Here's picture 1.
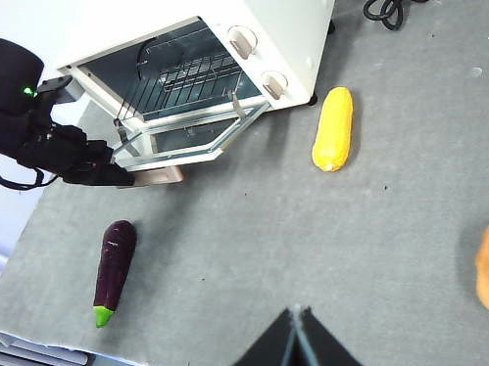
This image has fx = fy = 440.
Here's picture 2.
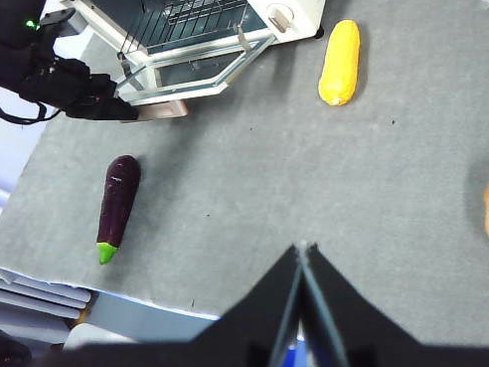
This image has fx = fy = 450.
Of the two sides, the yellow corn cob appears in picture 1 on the right.
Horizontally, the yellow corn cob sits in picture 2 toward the right.
